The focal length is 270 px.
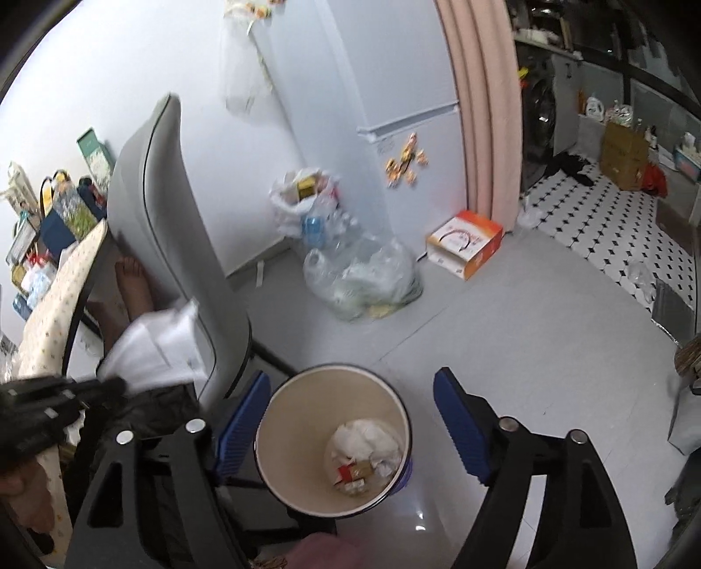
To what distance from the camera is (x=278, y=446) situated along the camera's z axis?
39.8 cm

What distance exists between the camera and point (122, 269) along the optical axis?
1.714ft

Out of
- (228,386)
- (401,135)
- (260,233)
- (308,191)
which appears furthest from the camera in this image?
(260,233)

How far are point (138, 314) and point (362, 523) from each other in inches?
31.20

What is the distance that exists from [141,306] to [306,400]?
48.8 centimetres

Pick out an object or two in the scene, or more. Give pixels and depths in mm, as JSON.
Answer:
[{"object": "orange-white box", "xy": [464, 245], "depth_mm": 918}, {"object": "mask", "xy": [153, 346], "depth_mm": 136}, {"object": "bin", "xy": [284, 407], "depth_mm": 422}, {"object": "white fridge", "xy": [394, 88], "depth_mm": 580}, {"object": "pink curtain", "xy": [482, 110], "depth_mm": 668}, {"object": "grey chair", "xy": [166, 228], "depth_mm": 301}]

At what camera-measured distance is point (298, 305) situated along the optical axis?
1092 millimetres

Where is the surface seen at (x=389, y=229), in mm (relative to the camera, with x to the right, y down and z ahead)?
(135, -242, 893)

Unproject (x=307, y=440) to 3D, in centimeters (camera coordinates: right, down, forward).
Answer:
(-8.6, 28.2, 48.5)

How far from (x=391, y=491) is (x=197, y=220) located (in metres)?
0.500

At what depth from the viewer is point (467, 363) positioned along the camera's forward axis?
0.756 metres

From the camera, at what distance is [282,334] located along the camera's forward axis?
102.0 centimetres

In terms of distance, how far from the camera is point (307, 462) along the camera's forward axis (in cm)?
46.6

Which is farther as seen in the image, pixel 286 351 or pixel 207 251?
pixel 286 351

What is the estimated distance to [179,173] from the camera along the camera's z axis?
32.6cm

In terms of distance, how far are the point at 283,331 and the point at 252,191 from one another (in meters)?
0.639

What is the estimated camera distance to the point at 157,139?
25.9cm

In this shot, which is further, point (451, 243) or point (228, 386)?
point (451, 243)
